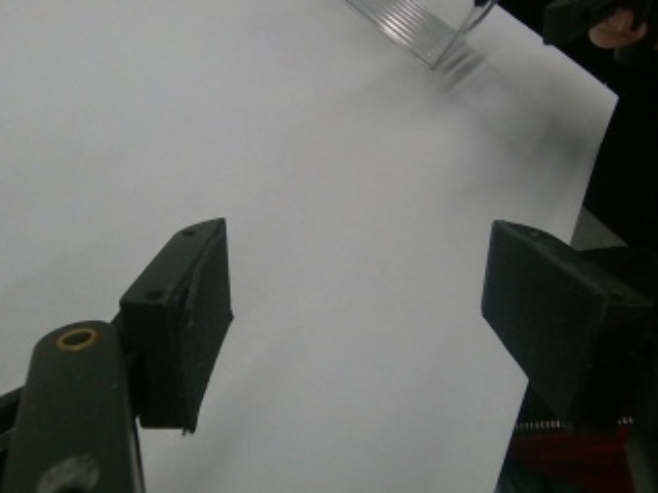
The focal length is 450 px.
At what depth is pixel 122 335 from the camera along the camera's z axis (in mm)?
72

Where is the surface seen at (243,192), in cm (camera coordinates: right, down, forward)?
(-4.2, -2.7, 21.8)

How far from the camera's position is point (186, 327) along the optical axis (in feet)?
0.25

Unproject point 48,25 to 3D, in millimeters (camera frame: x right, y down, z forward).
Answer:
(-145, -114, 223)

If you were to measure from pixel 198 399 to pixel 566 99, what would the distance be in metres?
0.48

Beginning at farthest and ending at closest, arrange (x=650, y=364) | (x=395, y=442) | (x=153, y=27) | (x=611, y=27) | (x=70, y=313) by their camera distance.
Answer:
(x=611, y=27)
(x=153, y=27)
(x=395, y=442)
(x=70, y=313)
(x=650, y=364)

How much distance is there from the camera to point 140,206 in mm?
190

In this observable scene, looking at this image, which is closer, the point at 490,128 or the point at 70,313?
the point at 70,313

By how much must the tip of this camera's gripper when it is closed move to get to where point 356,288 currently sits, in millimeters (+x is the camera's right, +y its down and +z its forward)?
(7, 18, 103)

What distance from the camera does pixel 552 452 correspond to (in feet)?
0.76

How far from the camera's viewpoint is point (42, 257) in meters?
0.16

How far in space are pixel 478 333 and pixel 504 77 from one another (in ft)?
0.94

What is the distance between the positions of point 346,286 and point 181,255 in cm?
13.3

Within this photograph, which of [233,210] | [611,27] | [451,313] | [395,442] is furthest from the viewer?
[611,27]

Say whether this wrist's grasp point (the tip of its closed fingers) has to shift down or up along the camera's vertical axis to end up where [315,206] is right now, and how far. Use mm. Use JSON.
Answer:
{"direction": "up", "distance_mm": 23}

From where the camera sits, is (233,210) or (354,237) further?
(354,237)

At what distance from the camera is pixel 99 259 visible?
0.560ft

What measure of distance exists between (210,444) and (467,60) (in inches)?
14.95

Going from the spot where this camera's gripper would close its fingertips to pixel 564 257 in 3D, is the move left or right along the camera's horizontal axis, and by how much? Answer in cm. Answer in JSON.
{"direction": "right", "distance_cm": 3.8}

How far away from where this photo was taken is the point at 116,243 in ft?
0.58

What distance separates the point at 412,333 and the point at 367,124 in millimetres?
143

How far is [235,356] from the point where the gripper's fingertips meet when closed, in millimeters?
84

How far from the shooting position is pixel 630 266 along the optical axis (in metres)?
0.32

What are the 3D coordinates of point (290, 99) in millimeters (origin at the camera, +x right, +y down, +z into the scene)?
(-24, -90, 272)

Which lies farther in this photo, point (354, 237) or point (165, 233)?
point (354, 237)

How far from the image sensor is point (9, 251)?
15.8cm
